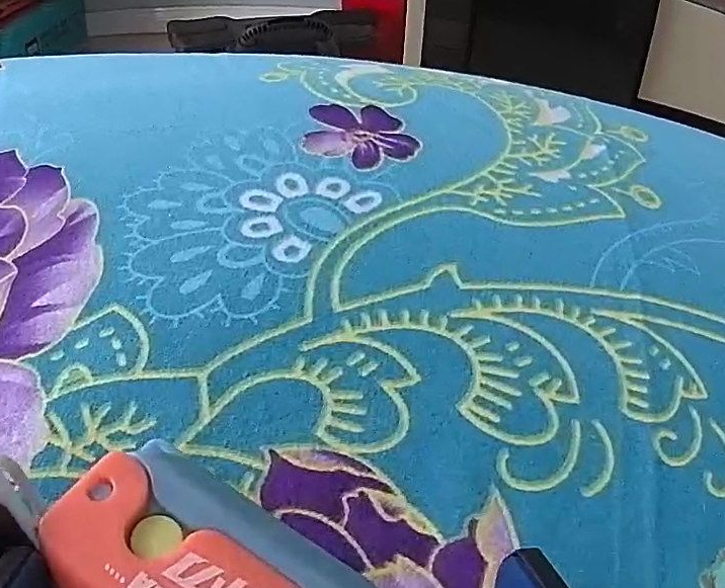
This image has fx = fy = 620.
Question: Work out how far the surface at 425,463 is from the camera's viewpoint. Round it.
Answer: approximately 14 centimetres

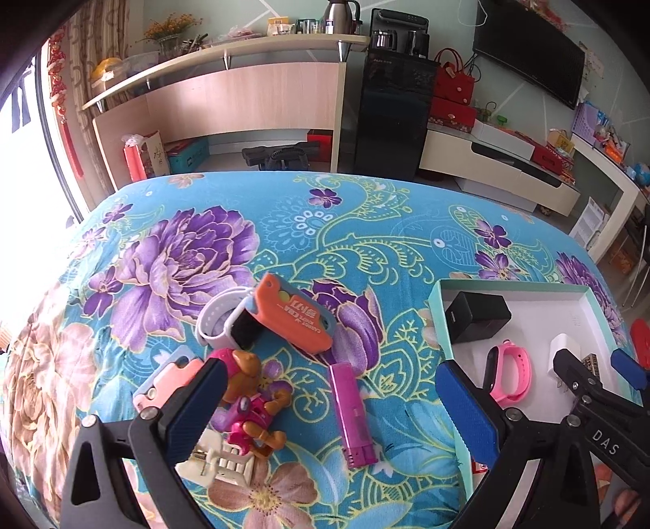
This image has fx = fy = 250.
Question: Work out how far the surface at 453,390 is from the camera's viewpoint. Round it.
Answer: approximately 9 centimetres

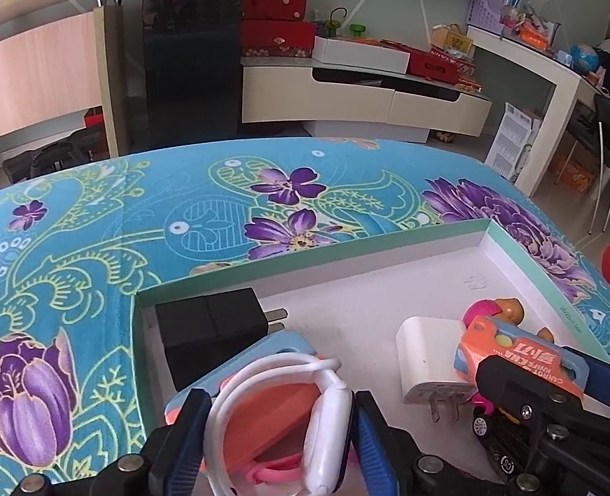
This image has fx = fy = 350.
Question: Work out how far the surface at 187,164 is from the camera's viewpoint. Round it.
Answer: approximately 32 centimetres

